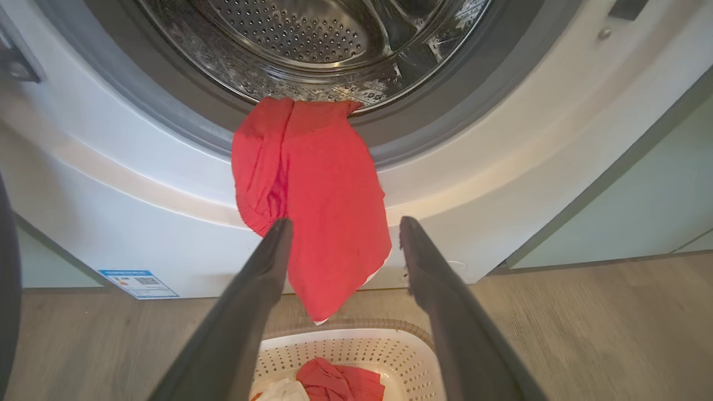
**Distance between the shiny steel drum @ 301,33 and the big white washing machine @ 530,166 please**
about 44.7 centimetres

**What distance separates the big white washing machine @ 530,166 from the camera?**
about 26.4 centimetres

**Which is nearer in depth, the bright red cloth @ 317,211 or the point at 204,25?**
the bright red cloth @ 317,211

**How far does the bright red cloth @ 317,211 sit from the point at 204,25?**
about 42.7 centimetres

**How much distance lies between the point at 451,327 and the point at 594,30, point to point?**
about 23.9 centimetres

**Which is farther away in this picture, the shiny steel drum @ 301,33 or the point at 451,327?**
the shiny steel drum @ 301,33

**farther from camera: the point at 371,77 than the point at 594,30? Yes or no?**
yes

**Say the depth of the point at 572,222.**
about 37.2 centimetres

